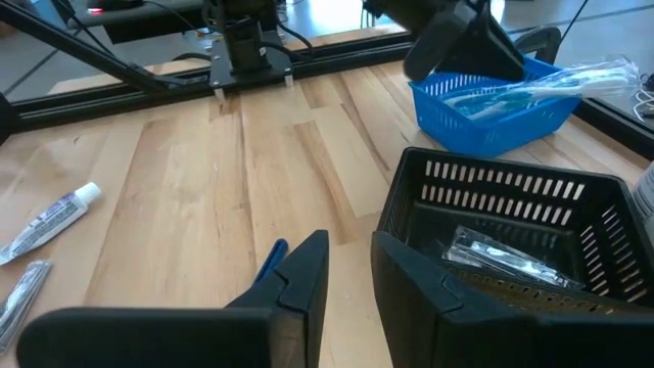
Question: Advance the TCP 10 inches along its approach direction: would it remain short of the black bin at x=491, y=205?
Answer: No.

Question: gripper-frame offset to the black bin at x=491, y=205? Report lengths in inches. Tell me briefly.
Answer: Shift 5.1 inches right, 2.3 inches down and 6.3 inches forward.

